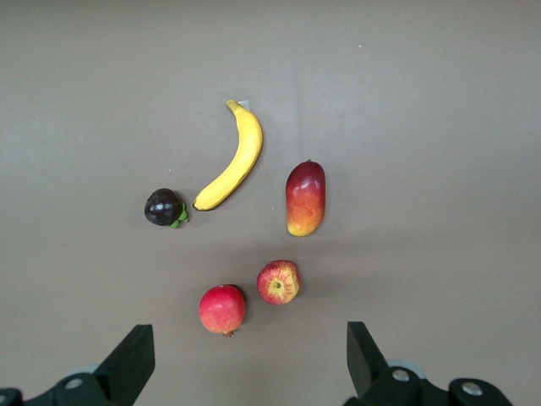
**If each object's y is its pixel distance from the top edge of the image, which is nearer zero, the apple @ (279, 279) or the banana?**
The banana

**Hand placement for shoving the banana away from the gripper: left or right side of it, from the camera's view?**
Right

